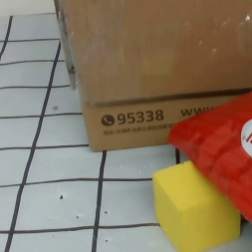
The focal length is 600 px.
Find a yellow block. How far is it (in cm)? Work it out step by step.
Pixel: (194, 208)
Opposite edges: (179, 164), (211, 248)
Span in pixels = √((211 − 179)² + (248 − 164)²) = 90 px
True span ≈ 4.6 cm
Distance from the camera = focal length × true span ÷ span in pixels = 600 × 4.6 ÷ 90 = 30.7 cm
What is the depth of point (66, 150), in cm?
38.9
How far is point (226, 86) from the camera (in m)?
0.36
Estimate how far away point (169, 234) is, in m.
0.31
